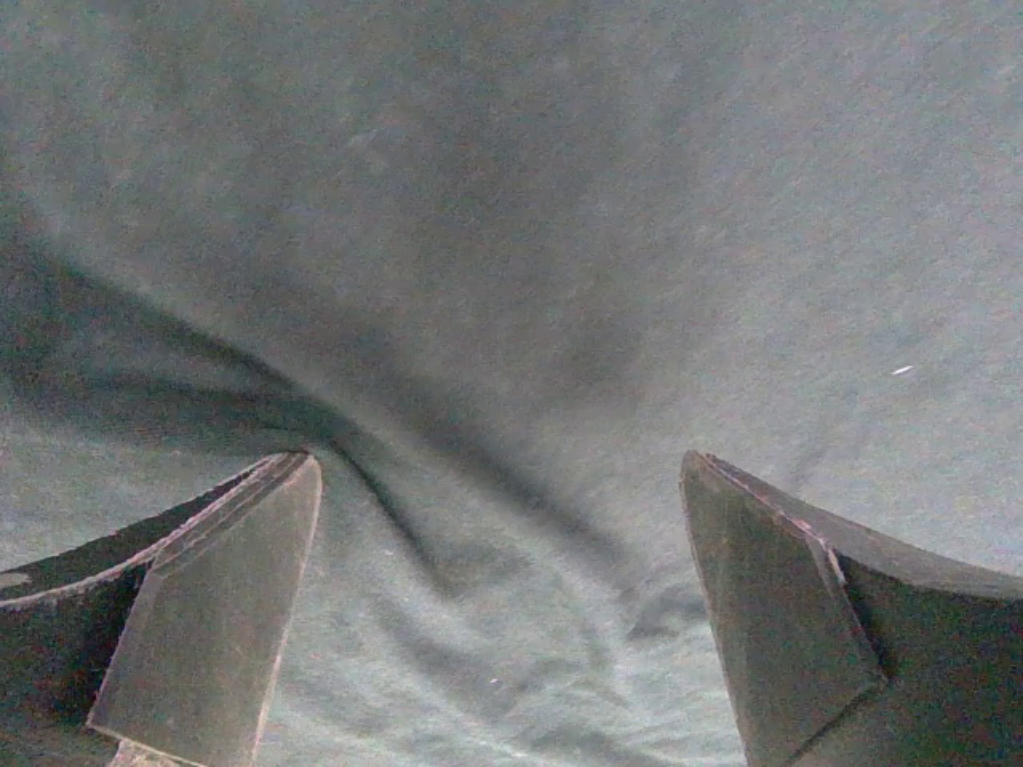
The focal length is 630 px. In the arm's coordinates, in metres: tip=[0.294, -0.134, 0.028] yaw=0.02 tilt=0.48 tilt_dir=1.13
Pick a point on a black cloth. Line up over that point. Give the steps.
Black cloth: pixel (488, 254)
Where the gripper would land: (485, 431)
Gap right in the image: about 0.001 m
Gap up in the image: about 0.047 m
Image right, in the arm's axes = (cos(yaw), sin(yaw)) = (cos(0.02), sin(0.02)) = (1.000, 0.020)
Image up, in the arm's axes = (-sin(yaw), cos(yaw)) = (-0.020, 1.000)
Move = gap right * image right + gap up * image up = 0.001 * (1.000, 0.020) + 0.047 * (-0.020, 1.000) = (0.000, 0.047) m
Target = tip + move = (0.294, -0.134) + (0.000, 0.047) = (0.294, -0.087) m
Distance to move = sqrt(0.000^2 + 0.047^2) = 0.047 m
Lined up before the move (within 0.02 m)? 0.047 >= 0.02, so no
